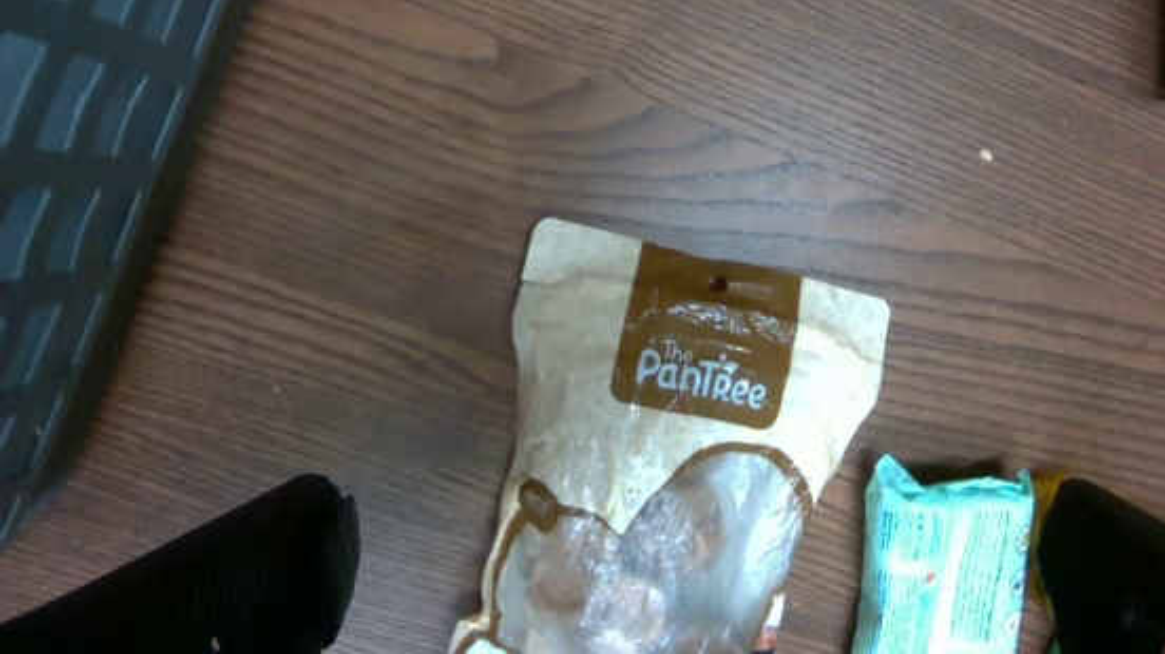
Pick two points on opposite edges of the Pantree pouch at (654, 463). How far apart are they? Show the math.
True size ≈ 12.7 cm
Edge pixels: (518, 438), (817, 495)
Apparent size = √((817 - 518)² + (495 - 438)²) = 304 px
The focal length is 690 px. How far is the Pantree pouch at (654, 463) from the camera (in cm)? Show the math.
Depth = focal length · true size / apparent size = 690 · 12.7 / 304 = 28.8 cm
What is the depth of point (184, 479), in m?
0.276
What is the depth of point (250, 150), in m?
0.270
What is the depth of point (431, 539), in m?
0.291
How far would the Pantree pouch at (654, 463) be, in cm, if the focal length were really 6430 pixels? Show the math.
Depth = focal length · true size / apparent size = 6430 · 12.7 / 304 = 268.6 cm
